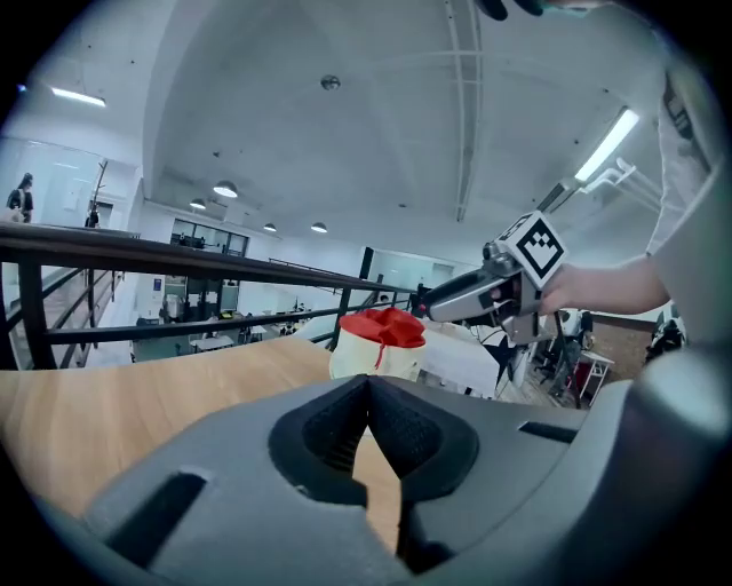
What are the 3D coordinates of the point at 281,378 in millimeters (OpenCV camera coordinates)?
(-211, 224, 381)

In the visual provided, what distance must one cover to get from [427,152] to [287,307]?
682.6 centimetres

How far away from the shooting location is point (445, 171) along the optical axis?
2901 millimetres

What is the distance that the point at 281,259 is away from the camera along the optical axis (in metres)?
6.484

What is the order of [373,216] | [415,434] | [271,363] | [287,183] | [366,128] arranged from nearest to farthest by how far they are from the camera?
[415,434]
[271,363]
[366,128]
[287,183]
[373,216]

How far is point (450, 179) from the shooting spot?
3.095 meters

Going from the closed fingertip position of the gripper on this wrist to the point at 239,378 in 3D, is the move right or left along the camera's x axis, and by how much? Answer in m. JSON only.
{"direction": "left", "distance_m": 0.302}

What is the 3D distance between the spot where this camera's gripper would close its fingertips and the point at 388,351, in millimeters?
153

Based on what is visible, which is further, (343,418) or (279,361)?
(279,361)

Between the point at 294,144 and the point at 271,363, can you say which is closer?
the point at 271,363

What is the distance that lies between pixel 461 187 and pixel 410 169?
1169 millimetres

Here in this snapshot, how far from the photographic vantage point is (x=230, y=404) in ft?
0.795

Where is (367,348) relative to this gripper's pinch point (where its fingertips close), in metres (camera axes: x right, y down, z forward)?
(-0.006, 0.040, 0.154)

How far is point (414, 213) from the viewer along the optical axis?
16.170ft

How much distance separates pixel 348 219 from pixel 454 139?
13.380ft

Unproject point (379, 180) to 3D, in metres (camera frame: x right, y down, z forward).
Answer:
(0.310, -2.606, 3.720)

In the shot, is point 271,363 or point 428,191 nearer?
point 271,363

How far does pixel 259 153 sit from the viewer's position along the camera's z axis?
9.636ft

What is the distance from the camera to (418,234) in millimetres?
4997

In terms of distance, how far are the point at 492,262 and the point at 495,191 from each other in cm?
431.8

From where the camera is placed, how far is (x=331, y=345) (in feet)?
4.121

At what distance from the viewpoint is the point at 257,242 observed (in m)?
6.526

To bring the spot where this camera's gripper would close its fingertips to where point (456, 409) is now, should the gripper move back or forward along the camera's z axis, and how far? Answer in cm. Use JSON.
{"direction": "back", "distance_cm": 5.2}

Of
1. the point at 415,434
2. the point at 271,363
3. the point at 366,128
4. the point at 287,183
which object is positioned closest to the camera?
the point at 415,434

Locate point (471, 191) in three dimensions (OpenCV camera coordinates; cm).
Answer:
(236.9, -219.4, 322.3)

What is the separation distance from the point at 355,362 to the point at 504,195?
456.2cm

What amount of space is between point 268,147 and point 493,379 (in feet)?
16.078
